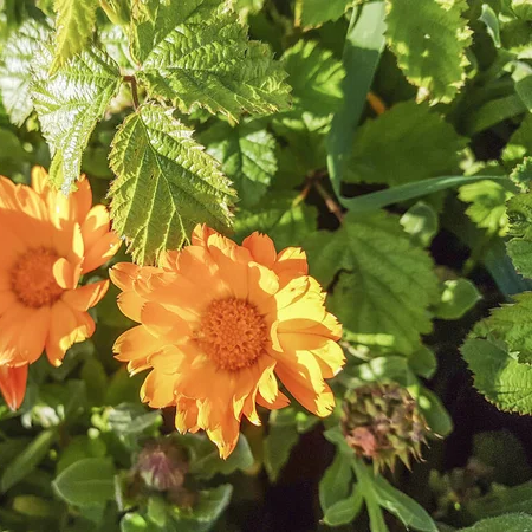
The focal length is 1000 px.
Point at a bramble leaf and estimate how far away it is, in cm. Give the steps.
Pixel: (163, 183)
Edges: (146, 105), (176, 247)
Apparent span = √((176 − 146)² + (247 − 105)²) = 145 px
Real span ≈ 3.2 cm
Depth = focal length × real span / apparent span = 1000 × 3.2 / 145 = 22.1 cm
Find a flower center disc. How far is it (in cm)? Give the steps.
Pixel: (233, 333)
Edges: (220, 299), (245, 367)
Apparent span = √((245 − 220)² + (367 − 299)²) = 72 px
Real span ≈ 1.7 cm
Depth = focal length × real span / apparent span = 1000 × 1.7 / 72 = 23.6 cm
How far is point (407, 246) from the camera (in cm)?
25.2
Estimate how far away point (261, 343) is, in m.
0.231
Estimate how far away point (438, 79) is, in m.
0.237
